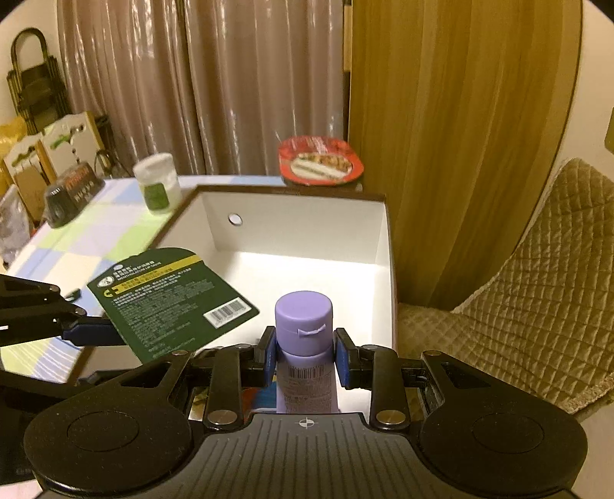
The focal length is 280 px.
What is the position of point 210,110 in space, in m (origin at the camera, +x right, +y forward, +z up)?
(-0.507, 1.312, 0.827)

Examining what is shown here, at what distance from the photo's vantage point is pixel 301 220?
36.4 centimetres

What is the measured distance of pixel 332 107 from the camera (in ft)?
3.97

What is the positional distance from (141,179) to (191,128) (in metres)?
1.11

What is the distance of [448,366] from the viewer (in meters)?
0.08

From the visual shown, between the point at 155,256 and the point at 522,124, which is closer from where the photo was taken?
the point at 155,256

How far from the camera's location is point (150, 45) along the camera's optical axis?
3.288ft

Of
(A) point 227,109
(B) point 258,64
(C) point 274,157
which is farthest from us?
(C) point 274,157

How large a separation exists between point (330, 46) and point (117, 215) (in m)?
1.10

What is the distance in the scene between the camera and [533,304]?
1.475 feet

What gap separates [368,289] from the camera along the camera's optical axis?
0.37m

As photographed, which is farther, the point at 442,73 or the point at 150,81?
the point at 150,81

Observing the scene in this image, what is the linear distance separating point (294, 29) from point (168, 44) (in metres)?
0.66

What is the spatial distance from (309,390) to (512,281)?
640 mm

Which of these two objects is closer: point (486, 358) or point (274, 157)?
point (486, 358)

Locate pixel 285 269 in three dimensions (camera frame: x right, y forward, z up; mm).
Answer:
(-28, 398, -5)

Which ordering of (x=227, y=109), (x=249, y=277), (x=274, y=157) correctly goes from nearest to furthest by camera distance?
(x=249, y=277) → (x=227, y=109) → (x=274, y=157)

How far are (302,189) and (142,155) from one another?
65.35 inches

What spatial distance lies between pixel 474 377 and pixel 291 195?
1.000 ft

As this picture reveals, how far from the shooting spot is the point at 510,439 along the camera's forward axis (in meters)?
0.04

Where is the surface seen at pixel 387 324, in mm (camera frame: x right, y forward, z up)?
(67, 226, -48)

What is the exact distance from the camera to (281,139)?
140.5 centimetres

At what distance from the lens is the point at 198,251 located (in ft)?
1.23
